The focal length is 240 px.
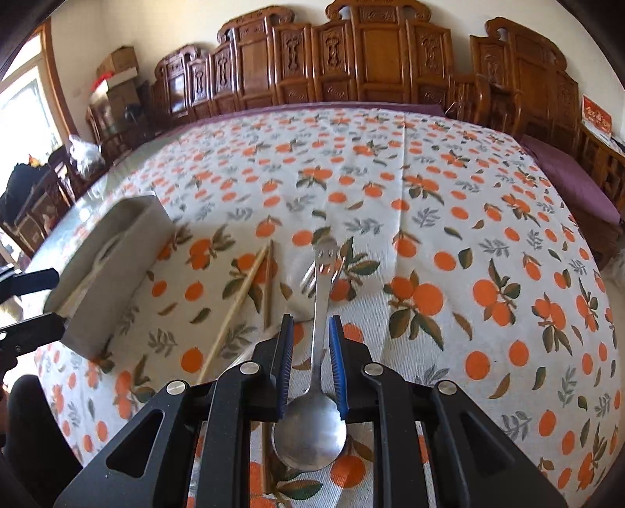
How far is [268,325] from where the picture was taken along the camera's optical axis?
6.79 inches

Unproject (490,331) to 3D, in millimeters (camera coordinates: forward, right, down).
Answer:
(138, 133, 51)

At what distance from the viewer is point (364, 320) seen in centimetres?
16.4

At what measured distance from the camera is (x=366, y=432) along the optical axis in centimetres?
11.5

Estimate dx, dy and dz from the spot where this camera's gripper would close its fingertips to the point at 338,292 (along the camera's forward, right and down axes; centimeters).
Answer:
(5.3, 1.9, -1.4)

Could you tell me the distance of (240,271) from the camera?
0.688 feet

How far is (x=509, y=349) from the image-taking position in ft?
0.409

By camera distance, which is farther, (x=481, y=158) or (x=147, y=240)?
(x=481, y=158)

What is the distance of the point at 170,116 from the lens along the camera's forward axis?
1381 mm

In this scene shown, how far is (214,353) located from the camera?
6.34 inches

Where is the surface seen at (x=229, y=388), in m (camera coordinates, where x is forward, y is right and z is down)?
(0.065, -0.026, 0.039)

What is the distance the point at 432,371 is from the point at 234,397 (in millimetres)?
128

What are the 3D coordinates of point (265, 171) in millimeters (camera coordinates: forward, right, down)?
(329, -67, -134)

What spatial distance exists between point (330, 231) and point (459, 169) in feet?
0.743

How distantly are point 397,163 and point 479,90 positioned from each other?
0.473 meters

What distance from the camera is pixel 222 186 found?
12.78 inches

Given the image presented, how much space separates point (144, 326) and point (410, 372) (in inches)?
8.99

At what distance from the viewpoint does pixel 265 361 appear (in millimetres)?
84

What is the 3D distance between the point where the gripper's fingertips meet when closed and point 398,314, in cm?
7.0

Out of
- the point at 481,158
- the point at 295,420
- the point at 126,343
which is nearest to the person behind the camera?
the point at 295,420

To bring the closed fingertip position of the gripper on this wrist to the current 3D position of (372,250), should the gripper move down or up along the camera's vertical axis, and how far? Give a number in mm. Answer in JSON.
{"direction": "up", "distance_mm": 48}

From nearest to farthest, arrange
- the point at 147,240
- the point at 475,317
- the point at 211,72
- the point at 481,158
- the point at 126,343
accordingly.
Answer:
the point at 475,317 → the point at 126,343 → the point at 147,240 → the point at 481,158 → the point at 211,72

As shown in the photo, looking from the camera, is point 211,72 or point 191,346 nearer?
point 191,346

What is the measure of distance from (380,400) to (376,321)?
104mm

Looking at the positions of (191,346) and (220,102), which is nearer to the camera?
(191,346)

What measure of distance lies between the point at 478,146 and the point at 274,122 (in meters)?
0.457

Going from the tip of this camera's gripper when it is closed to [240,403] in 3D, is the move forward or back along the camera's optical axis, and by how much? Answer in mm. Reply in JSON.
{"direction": "back", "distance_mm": 70}
